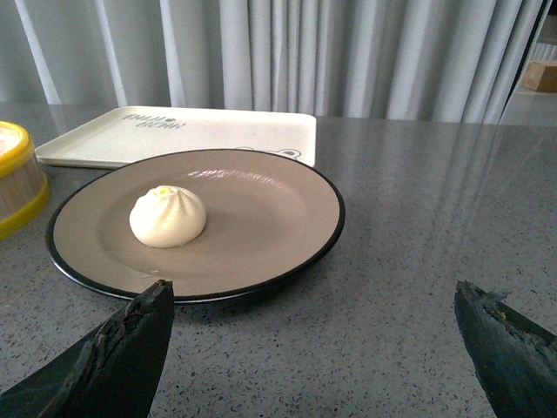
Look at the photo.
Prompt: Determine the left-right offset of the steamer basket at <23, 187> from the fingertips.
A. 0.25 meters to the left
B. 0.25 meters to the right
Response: A

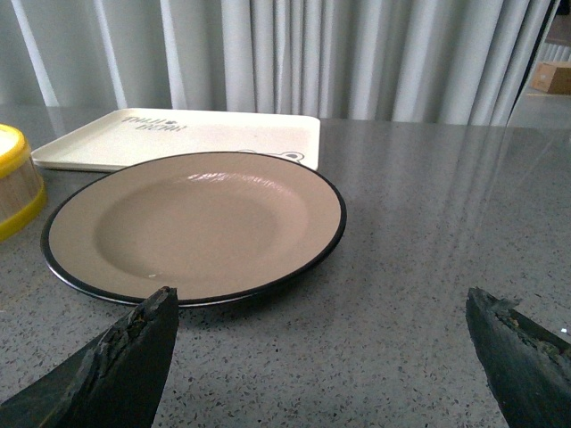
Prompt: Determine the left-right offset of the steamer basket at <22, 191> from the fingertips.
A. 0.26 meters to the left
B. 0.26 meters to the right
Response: A

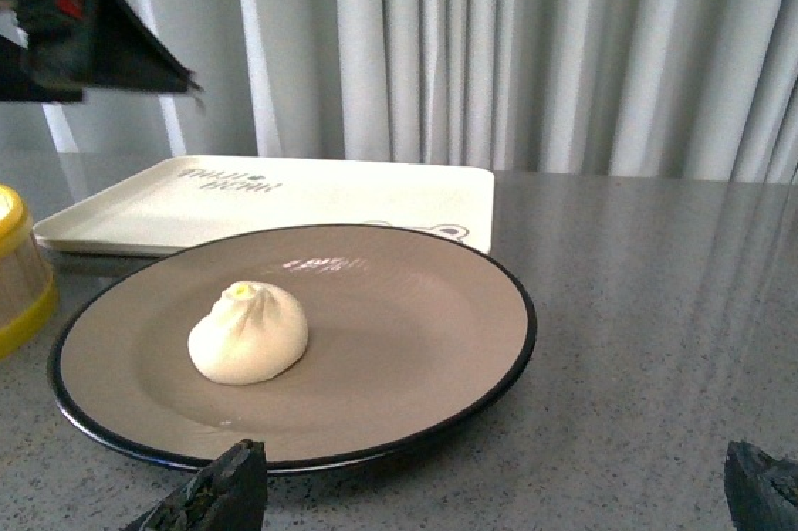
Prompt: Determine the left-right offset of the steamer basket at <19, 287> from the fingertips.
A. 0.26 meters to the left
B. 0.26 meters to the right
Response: A

